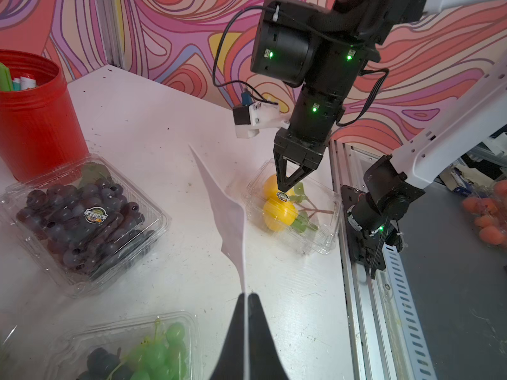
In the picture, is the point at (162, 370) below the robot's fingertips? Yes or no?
Yes
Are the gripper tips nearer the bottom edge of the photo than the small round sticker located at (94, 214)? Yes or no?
Yes
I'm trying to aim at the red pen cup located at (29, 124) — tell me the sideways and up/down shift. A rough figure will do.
Left by 285mm and up by 30mm
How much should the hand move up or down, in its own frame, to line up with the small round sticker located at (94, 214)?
Down by 64mm
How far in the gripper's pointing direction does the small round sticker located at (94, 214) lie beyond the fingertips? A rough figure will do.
164mm
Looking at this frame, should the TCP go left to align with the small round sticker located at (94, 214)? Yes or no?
Yes
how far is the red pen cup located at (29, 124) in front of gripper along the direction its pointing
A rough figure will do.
220mm
